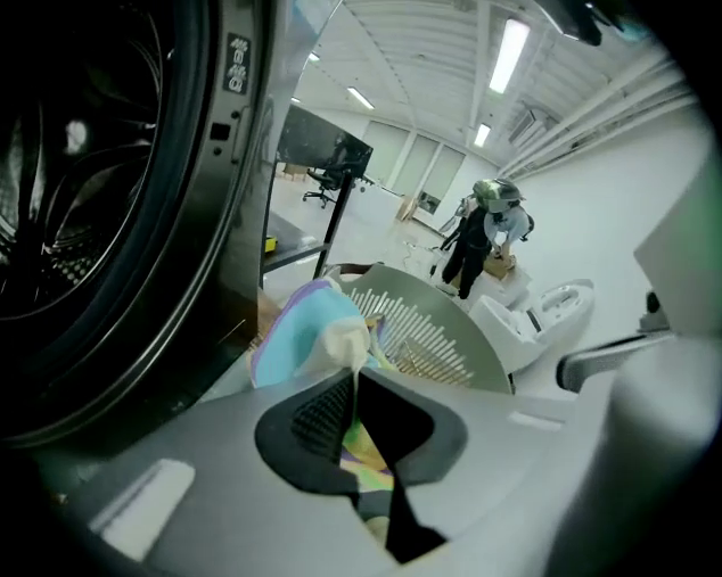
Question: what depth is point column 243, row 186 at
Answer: 156 mm

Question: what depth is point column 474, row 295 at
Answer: 1711 mm

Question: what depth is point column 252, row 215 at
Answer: 199 mm

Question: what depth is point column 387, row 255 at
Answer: 2089 mm

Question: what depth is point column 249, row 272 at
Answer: 260 mm

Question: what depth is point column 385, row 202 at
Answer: 2799 mm

